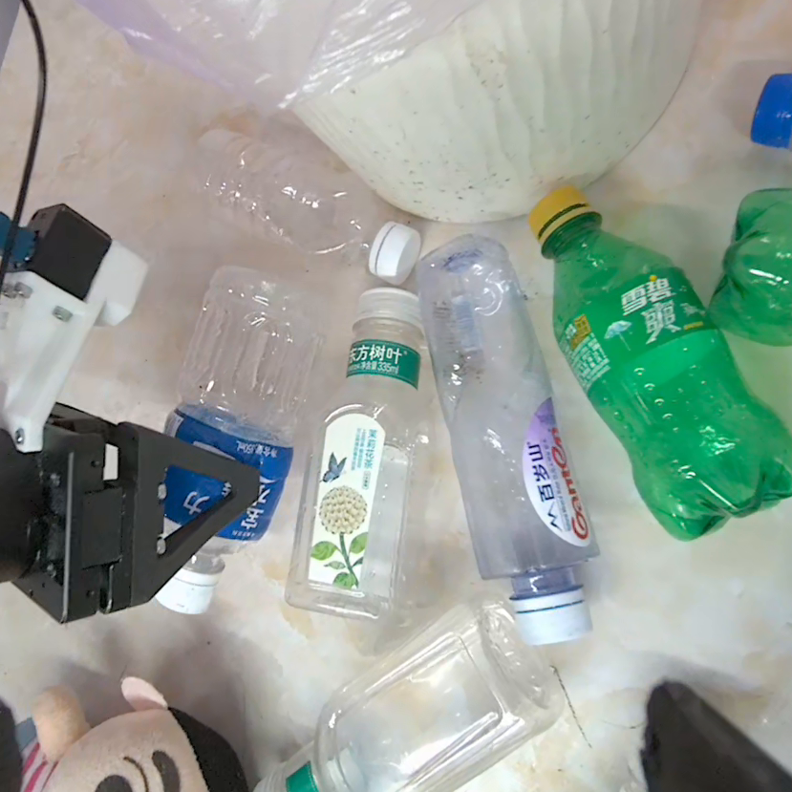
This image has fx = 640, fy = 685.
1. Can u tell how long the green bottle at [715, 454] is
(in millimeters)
159 millimeters
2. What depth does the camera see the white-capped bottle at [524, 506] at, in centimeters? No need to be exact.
28 centimeters
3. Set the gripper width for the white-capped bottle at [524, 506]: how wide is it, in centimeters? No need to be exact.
5 centimeters
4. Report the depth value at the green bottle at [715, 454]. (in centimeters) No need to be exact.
25 centimeters
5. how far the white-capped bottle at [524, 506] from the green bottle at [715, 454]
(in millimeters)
78 millimeters
